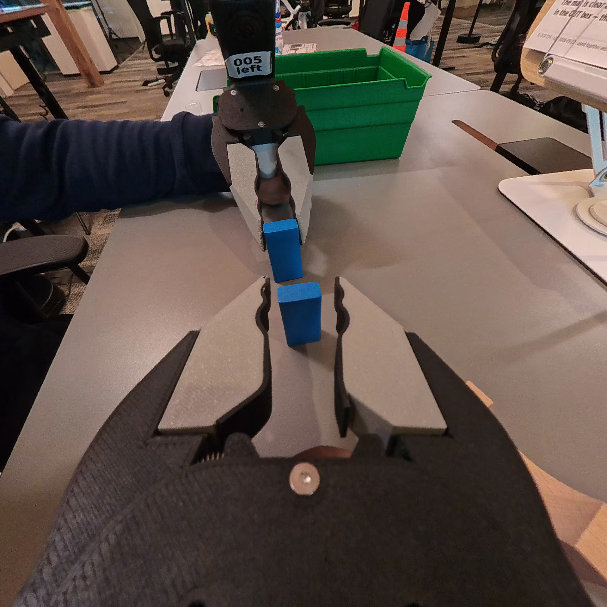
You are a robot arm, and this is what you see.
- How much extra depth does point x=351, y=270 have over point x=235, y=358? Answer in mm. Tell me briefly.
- Point x=351, y=270 is farther by 187 millimetres.
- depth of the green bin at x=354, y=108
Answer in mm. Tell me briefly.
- Somewhere near 345 millimetres.
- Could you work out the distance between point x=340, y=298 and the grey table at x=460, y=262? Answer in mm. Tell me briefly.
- Just about 212 millimetres.
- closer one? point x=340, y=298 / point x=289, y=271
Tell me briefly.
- Point x=340, y=298 is the nearer one.
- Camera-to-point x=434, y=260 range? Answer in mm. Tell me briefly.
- 272 millimetres.
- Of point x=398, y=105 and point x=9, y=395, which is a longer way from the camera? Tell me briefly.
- Point x=398, y=105, it's more distant.
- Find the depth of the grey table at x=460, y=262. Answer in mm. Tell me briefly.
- That's 267 millimetres.
